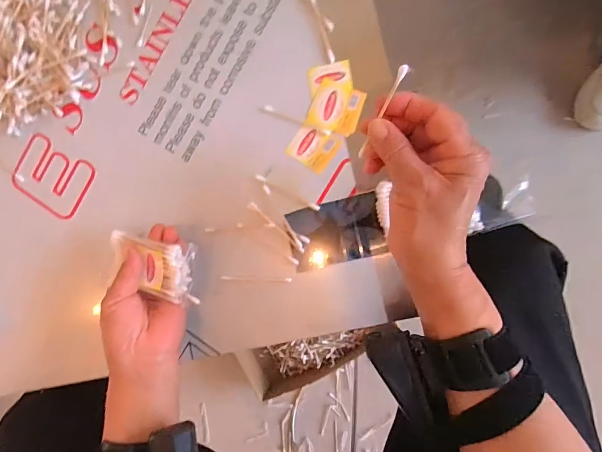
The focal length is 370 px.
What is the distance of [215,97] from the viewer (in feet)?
1.270

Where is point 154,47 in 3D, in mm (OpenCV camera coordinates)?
(-155, -189, 395)

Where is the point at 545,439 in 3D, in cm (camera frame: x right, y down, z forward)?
(14.4, 12.6, 22.1)

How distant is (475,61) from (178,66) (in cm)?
71.1

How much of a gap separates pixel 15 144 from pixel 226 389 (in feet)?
2.159

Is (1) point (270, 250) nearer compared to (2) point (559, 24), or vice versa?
(1) point (270, 250)

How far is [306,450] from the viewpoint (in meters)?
0.809

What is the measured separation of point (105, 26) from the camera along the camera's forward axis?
0.402 meters

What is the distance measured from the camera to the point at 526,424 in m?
0.228

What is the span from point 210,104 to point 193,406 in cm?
71.3

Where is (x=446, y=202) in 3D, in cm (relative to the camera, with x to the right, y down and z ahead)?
(9.0, -1.4, 23.4)

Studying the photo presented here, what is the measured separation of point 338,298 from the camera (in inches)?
14.44

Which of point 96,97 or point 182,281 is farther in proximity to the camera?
point 96,97

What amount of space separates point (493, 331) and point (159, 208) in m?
0.311

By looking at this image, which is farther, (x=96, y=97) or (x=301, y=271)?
(x=96, y=97)

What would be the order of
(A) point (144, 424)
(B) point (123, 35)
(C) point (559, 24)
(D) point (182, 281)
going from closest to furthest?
(A) point (144, 424)
(D) point (182, 281)
(B) point (123, 35)
(C) point (559, 24)

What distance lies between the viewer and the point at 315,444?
31.79 inches

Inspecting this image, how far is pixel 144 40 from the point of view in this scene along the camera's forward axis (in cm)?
39.6

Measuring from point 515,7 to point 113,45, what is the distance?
764 mm

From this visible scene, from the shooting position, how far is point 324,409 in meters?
0.810

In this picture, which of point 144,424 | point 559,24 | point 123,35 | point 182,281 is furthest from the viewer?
point 559,24

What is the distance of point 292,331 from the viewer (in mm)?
372

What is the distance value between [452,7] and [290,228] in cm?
73.5
